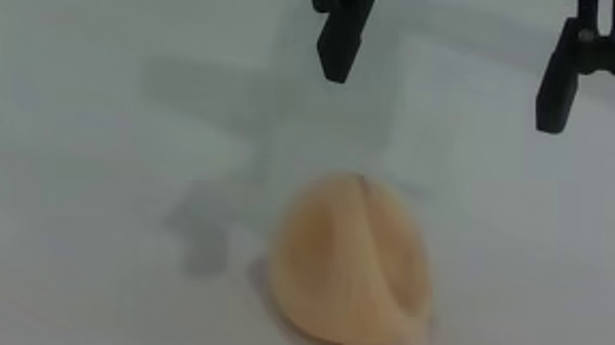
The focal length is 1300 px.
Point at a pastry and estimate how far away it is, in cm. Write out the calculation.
Pixel: (350, 260)
Edge pixels: (266, 262), (427, 262)
Size in pixels = 427 - 266 = 161 px
Actual size ~ 5.6 cm
Depth = focal length * actual size / size in pixels = 1300 * 5.6 / 161 = 45.2 cm
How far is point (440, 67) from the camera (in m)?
0.663
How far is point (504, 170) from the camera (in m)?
0.579
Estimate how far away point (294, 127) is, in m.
0.580
